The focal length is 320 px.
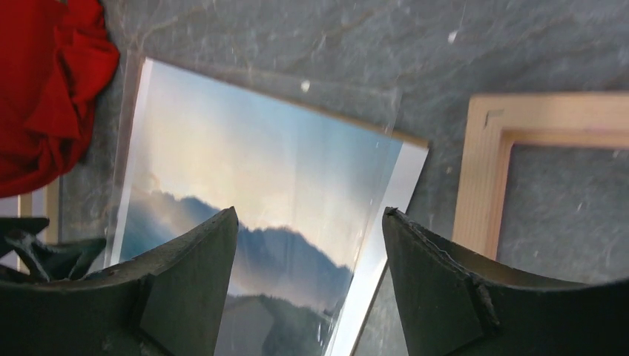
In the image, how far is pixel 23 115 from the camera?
0.395 meters

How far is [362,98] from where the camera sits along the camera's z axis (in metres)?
0.204

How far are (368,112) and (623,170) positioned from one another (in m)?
0.125

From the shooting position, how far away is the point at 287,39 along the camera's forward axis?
0.234 m

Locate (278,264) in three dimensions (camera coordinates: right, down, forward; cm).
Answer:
(-2.6, 6.4, 24.2)

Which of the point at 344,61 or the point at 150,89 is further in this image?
the point at 150,89

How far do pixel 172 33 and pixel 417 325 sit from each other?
1.064ft

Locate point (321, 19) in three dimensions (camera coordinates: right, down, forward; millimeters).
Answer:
(6, -109, 218)

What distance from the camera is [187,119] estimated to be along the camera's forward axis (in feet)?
0.963

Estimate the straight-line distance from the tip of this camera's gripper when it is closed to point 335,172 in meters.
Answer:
0.069

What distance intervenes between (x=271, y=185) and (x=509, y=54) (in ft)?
0.553

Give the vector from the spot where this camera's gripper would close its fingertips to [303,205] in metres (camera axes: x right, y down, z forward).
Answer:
(-0.005, 0.002, 0.078)

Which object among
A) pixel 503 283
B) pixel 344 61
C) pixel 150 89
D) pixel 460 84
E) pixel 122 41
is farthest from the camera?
pixel 122 41

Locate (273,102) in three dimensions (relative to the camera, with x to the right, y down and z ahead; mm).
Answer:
(-30, -57, 240)

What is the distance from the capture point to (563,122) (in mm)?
135

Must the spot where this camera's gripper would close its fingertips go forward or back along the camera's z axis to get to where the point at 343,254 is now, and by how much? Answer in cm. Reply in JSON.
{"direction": "forward", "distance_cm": 6.3}

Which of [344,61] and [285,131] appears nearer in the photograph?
[344,61]

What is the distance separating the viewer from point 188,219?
300mm

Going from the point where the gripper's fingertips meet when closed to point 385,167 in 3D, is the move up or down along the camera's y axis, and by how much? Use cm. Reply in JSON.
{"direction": "up", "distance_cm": 2.4}

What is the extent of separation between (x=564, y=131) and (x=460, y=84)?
5.5 centimetres

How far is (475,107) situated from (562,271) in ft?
0.293

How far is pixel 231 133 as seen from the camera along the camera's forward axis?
26.4 cm

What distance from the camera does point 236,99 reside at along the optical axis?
0.852ft

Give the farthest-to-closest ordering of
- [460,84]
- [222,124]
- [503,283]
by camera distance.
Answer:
[222,124], [460,84], [503,283]

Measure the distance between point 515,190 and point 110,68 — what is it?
0.402 metres

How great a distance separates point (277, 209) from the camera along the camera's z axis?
0.791ft

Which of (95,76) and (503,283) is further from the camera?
(95,76)
